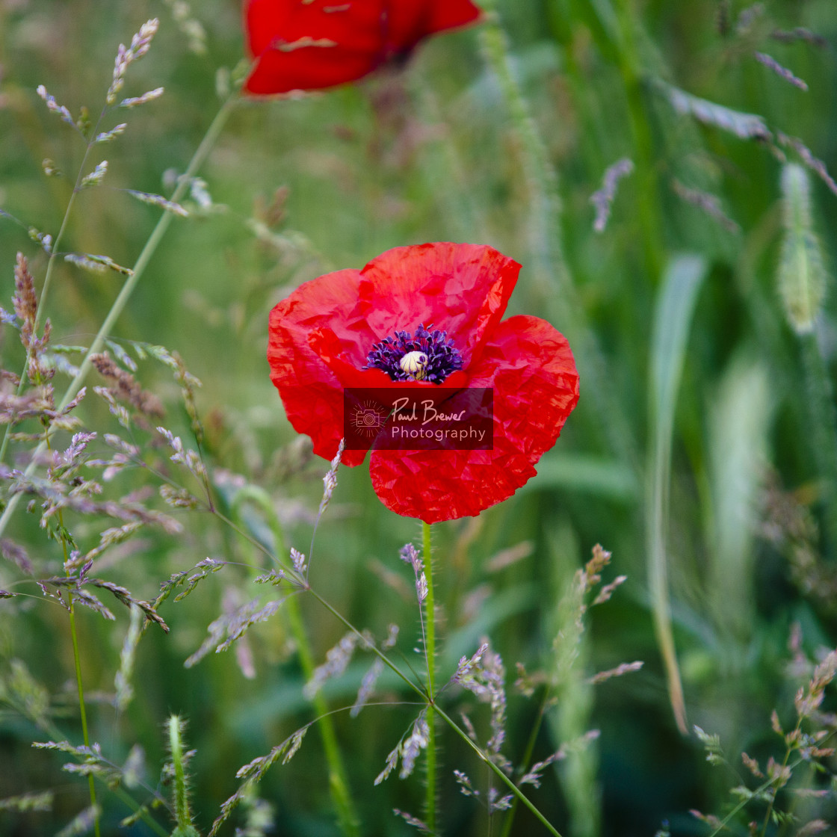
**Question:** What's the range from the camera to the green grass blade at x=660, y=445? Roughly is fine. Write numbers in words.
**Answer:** thirty-one centimetres

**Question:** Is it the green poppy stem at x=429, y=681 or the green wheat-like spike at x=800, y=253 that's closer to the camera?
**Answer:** the green poppy stem

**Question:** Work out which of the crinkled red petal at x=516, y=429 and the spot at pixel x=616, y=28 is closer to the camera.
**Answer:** the crinkled red petal at x=516, y=429

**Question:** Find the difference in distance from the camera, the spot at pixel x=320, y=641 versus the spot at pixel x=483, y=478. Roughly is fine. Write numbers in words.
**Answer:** twenty-one centimetres

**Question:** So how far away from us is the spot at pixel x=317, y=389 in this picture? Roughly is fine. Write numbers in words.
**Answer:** twenty-five centimetres

